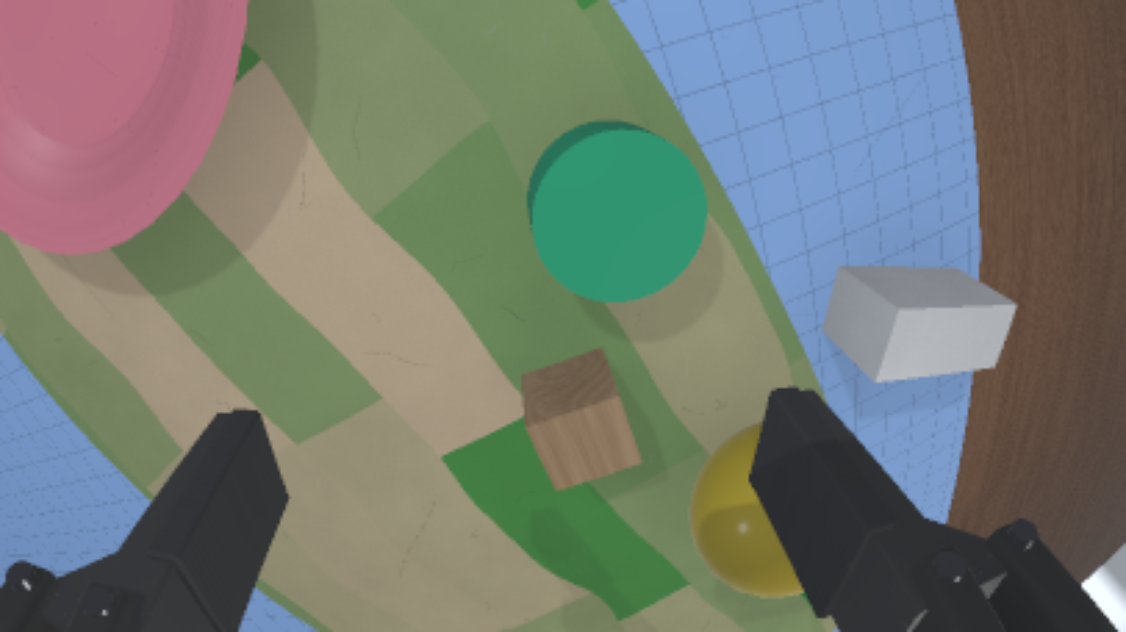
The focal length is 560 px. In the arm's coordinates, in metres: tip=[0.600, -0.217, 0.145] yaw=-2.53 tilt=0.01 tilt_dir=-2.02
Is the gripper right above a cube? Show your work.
Cube: at (578, 419)
Where the gripper would land: (506, 270)
Gap right in the picture ~ 0.019 m
Gap up in the picture ~ -0.036 m
Picture right, in the arm's axes = (cos(yaw), sin(yaw)) = (cos(-2.53), sin(-2.53)) = (-0.819, -0.574)
Picture up, in the arm's axes = (-sin(yaw), cos(yaw)) = (0.574, -0.819)
Move = gap right * picture right + gap up * picture up = 0.019 * (-0.819, -0.574) + (-0.036) * (0.574, -0.819) = (-0.036, 0.019) m
Goal = tip + move = (0.600, -0.217) + (-0.036, 0.019) = (0.564, -0.198) m
Length of the move = sqrt((-0.036)**2 + 0.019**2) = 0.041 m
Lined up (within 0.02 m)? 0.041 >= 0.02, so no
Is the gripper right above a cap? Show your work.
Cap: at (617, 212)
Where the gripper would land: (506, 270)
Gap right in the picture ~ 0.029 m
Gap up in the picture ~ 0.025 m
Picture right, in the arm's axes = (cos(yaw), sin(yaw)) = (cos(-2.53), sin(-2.53)) = (-0.819, -0.574)
Picture up, in the arm's axes = (-sin(yaw), cos(yaw)) = (0.574, -0.819)
Move = gap right * picture right + gap up * picture up = 0.029 * (-0.819, -0.574) + 0.025 * (0.574, -0.819) = (-0.009, -0.037) m
Goal = tip + move = (0.600, -0.217) + (-0.009, -0.037) = (0.591, -0.254) m
Length of the move = sqrt((-0.009)**2 + (-0.037)**2) = 0.038 m
Lined up (within 0.02 m)? 0.038 >= 0.02, so no
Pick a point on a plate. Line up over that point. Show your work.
Plate: at (87, 18)
Where the gripper would land: (506, 270)
Gap right in the picture ~ -0.134 m
Gap up in the picture ~ 0.094 m
Picture right, in the arm's axes = (cos(yaw), sin(yaw)) = (cos(-2.53), sin(-2.53)) = (-0.819, -0.574)
Picture up, in the arm's axes = (-sin(yaw), cos(yaw)) = (0.574, -0.819)
Move = gap right * picture right + gap up * picture up = -0.134 * (-0.819, -0.574) + 0.094 * (0.574, -0.819) = (0.164, 0.000) m
Goal = tip + move = (0.600, -0.217) + (0.164, 0.000) = (0.764, -0.217) m
Length of the move = sqrt(0.164**2 + 0.000**2) = 0.164 m
Already lined up (within 0.02 m)? 0.164 >= 0.02, so no
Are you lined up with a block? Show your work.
Block: at (916, 320)
Where the gripper would land: (506, 270)
Gap right in the picture ~ 0.128 m
Gap up in the picture ~ -0.009 m
Picture right, in the arm's axes = (cos(yaw), sin(yaw)) = (cos(-2.53), sin(-2.53)) = (-0.819, -0.574)
Picture up, in the arm's axes = (-sin(yaw), cos(yaw)) = (0.574, -0.819)
Move = gap right * picture right + gap up * picture up = 0.128 * (-0.819, -0.574) + (-0.009) * (0.574, -0.819) = (-0.110, -0.066) m
Goal = tip + move = (0.600, -0.217) + (-0.110, -0.066) = (0.490, -0.283) m
Length of the move = sqrt((-0.110)**2 + (-0.066)**2) = 0.128 m
Lined up (within 0.02 m)? 0.128 >= 0.02, so no
